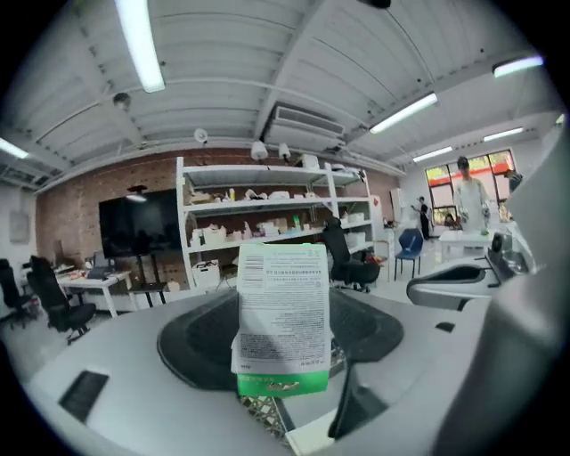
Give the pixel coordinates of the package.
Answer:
(282, 311)

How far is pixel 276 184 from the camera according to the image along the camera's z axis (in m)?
2.194

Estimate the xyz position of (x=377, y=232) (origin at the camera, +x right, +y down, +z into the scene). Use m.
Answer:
(1.890, 0.124, 2.368)

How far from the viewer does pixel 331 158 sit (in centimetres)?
273.0

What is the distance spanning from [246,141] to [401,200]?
4843mm

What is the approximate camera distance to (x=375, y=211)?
237.1 centimetres

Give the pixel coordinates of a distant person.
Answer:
[469,199]

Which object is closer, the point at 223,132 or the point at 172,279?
the point at 172,279

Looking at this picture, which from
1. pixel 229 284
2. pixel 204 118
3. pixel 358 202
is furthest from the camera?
pixel 358 202

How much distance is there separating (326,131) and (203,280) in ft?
8.636

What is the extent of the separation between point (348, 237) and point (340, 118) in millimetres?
2115

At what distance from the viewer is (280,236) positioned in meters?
1.522

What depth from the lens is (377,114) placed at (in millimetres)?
1656

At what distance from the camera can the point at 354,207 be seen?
2.592 metres

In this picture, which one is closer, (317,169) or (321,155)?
(317,169)

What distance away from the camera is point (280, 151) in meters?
1.674

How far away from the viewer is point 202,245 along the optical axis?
127.1cm

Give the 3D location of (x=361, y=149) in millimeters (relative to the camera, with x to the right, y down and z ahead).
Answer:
(2022, -1987, 2906)

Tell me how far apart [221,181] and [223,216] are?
0.505 meters
